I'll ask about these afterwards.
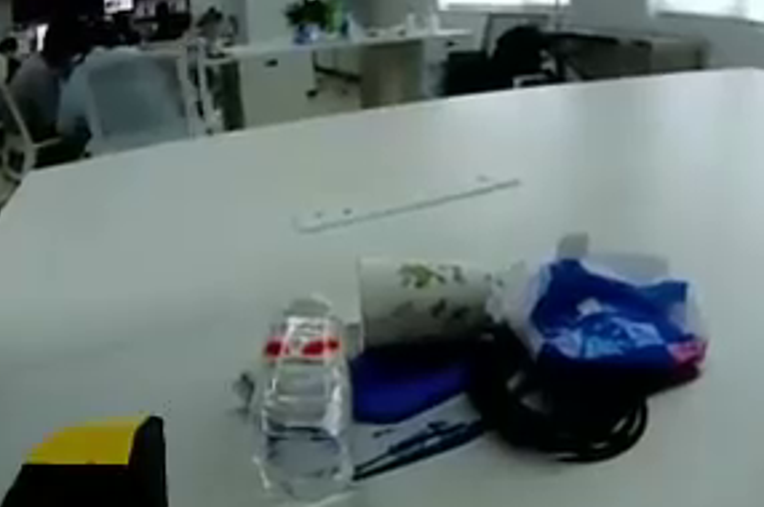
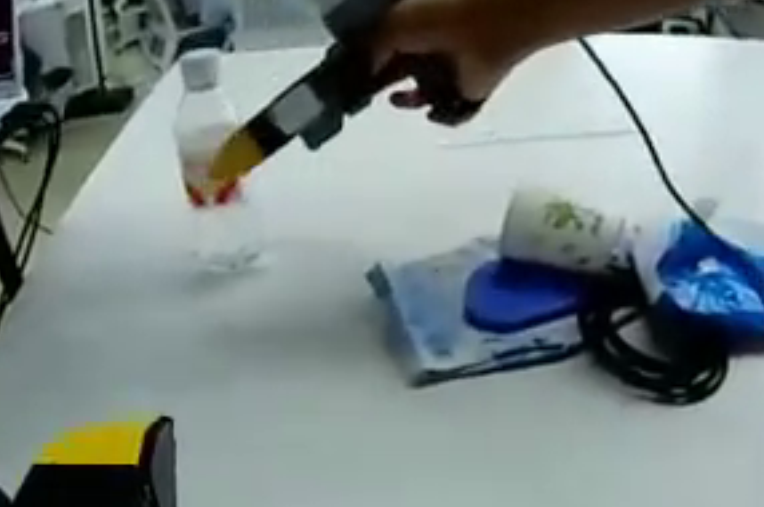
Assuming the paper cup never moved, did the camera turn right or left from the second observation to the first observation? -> Right.
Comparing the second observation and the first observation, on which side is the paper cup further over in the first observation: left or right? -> Left.
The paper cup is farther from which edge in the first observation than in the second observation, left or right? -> Right.
